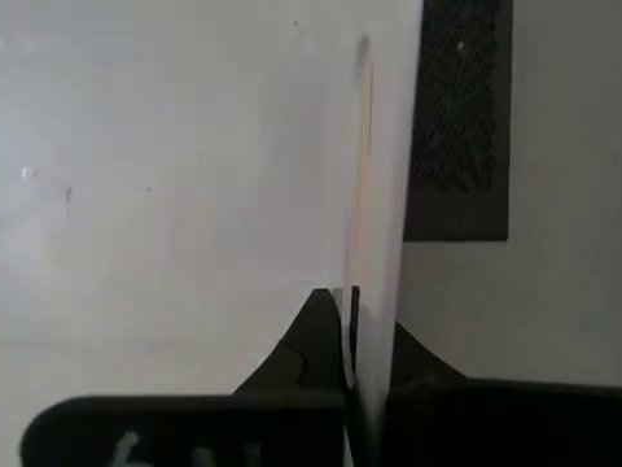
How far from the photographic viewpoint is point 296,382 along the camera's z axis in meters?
0.06

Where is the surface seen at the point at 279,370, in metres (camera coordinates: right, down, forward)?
(-0.005, 0.021, 0.064)

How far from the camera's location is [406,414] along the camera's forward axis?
51 mm

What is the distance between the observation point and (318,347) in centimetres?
7.4

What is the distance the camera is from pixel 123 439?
35mm

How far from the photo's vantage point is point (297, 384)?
60mm

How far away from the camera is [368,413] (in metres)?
0.07

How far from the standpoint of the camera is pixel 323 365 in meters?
0.07

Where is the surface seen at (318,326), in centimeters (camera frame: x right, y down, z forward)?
(0.1, 1.8, 8.2)

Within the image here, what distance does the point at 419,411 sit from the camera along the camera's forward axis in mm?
48

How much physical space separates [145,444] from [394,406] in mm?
33

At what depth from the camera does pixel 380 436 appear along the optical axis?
6.1 centimetres

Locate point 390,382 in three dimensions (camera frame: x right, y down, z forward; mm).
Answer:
(11, 21, 61)
